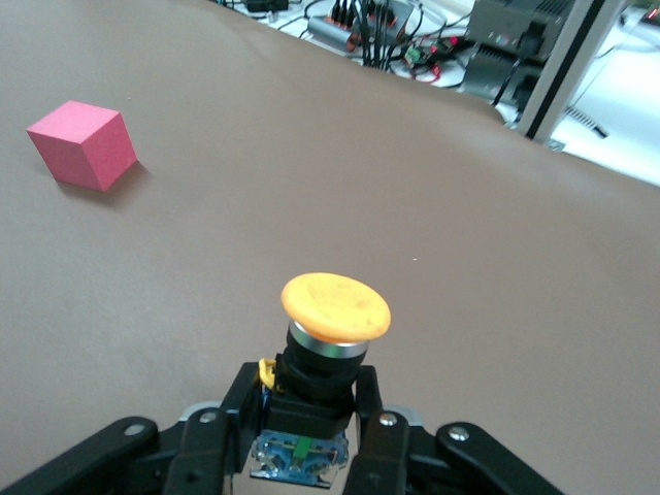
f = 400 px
Looking at the red cube at (80, 139), how wide is it? [centimeters]
Answer:
Approximately 8.5 centimetres.
the depth at the red cube at (80, 139)? [centimeters]
Answer:
36.4 centimetres from the camera.
